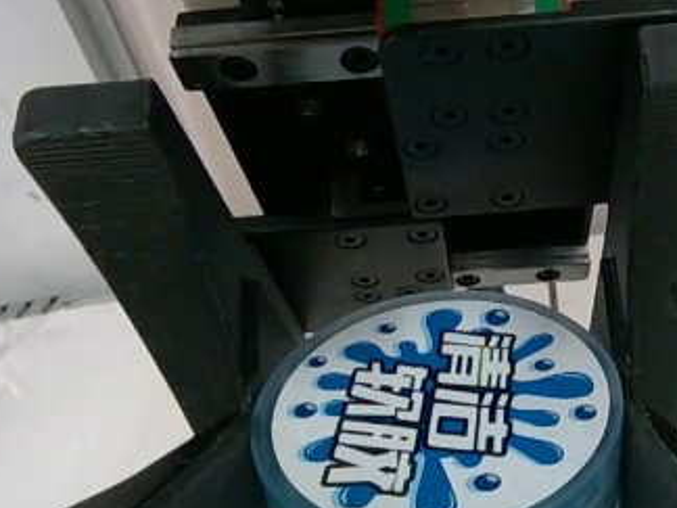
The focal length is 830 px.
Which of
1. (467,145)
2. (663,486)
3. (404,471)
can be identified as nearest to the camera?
(663,486)

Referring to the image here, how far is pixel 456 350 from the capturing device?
0.484ft

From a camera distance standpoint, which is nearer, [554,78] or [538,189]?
[554,78]

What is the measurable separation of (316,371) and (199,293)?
24 millimetres

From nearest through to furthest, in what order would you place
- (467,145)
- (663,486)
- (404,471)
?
(663,486) < (404,471) < (467,145)

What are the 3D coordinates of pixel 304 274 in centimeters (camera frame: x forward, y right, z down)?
(18.4, -0.7, 0.5)

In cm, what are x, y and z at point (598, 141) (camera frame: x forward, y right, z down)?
(14.1, 4.5, -2.0)

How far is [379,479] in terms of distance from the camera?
12.4 cm

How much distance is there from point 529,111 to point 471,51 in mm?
17

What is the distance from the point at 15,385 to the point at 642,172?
0.767 meters

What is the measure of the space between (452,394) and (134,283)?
0.057 meters

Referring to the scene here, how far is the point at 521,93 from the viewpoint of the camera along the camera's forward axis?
13.3cm

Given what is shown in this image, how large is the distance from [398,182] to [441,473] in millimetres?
68

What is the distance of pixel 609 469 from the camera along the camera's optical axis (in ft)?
0.402

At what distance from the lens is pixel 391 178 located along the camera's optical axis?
0.171 m

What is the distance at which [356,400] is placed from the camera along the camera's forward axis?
140mm

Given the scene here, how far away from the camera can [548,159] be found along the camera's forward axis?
0.480 ft

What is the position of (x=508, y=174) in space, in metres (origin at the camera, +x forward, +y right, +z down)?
(0.151, 0.031, -0.015)

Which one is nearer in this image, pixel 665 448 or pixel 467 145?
pixel 665 448

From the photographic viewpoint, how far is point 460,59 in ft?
0.421

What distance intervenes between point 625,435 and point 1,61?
77.0cm

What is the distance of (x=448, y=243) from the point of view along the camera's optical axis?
181 millimetres

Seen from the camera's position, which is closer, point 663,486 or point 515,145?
point 663,486
